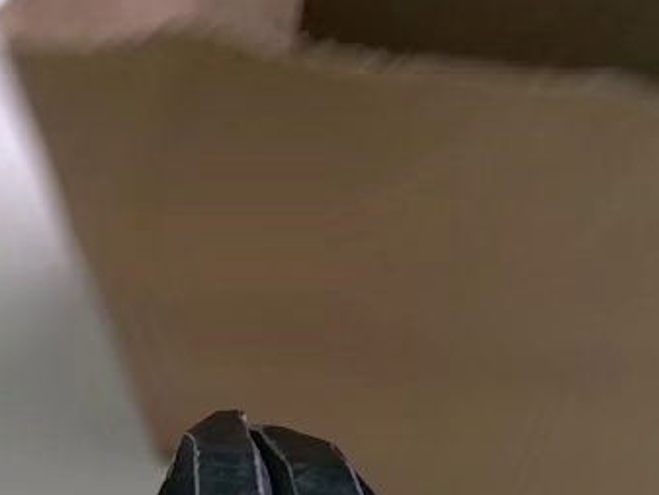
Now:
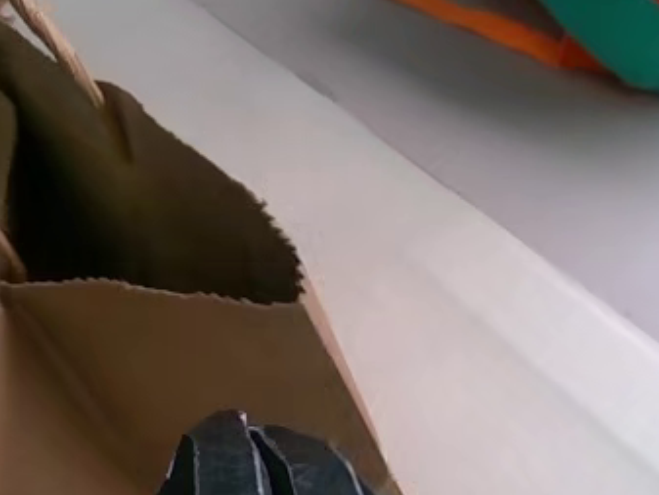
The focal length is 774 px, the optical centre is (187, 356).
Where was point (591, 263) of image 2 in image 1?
out of view
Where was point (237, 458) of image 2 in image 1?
on the gripper
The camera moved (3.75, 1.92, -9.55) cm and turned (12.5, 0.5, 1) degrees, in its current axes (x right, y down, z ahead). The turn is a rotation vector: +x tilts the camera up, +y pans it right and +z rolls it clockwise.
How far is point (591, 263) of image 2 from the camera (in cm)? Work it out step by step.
Match in image 1: out of view, so can't triangulate
Depth by eye ≈ 35.0 cm
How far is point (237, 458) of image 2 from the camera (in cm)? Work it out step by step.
Match in image 1: it moves with the camera, so can't triangulate
Depth by eye ≈ 7.7 cm
